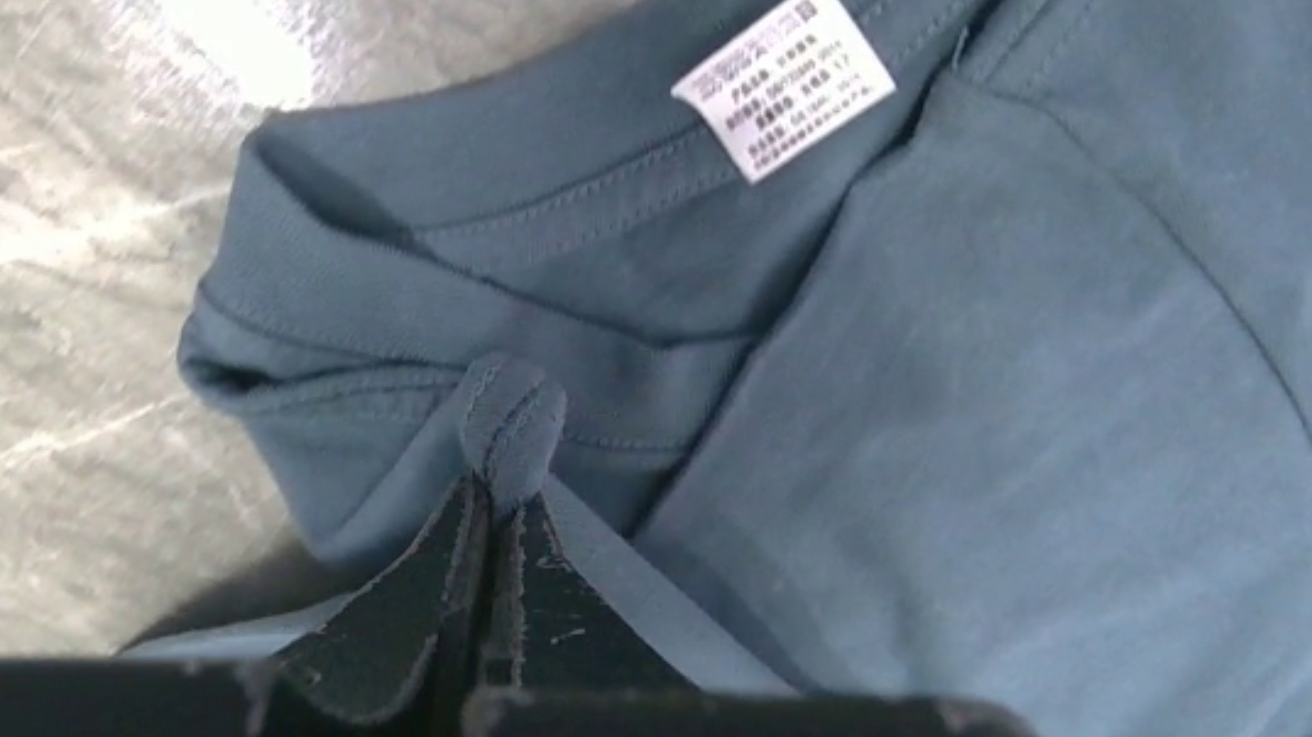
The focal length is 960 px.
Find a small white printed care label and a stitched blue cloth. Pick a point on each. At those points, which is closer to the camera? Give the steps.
Small white printed care label: pixel (799, 74), depth ≈ 14.9 cm
Stitched blue cloth: pixel (950, 407), depth ≈ 18.6 cm
Comparison: 14.9 < 18.6
Closer: small white printed care label
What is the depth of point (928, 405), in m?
0.186
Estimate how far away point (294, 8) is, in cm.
14.6
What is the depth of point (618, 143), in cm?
15.9
